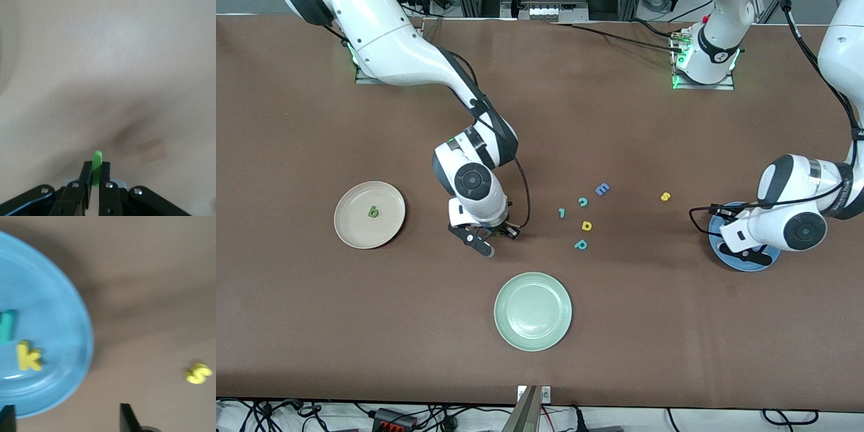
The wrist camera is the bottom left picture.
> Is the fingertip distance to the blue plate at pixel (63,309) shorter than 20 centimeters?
Yes
